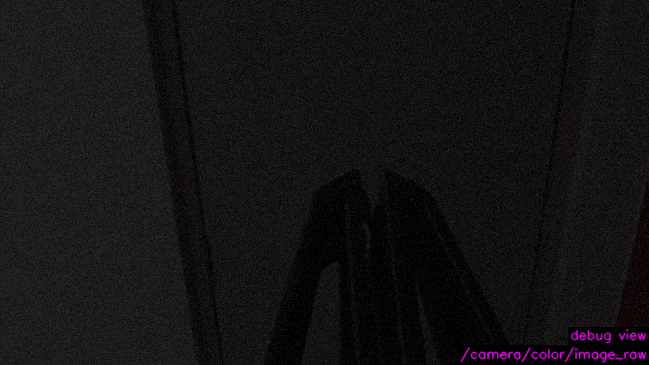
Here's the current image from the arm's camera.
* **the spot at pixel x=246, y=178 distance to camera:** 1167 millimetres.
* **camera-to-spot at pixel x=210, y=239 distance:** 1225 millimetres.
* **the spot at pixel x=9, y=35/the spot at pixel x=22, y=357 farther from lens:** The spot at pixel x=22, y=357.
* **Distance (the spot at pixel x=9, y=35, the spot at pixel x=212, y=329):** 572 millimetres.
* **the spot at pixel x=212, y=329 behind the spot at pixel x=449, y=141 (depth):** 205 millimetres.
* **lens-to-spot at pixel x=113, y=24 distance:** 1025 millimetres.
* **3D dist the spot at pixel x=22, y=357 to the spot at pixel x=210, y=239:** 429 millimetres.
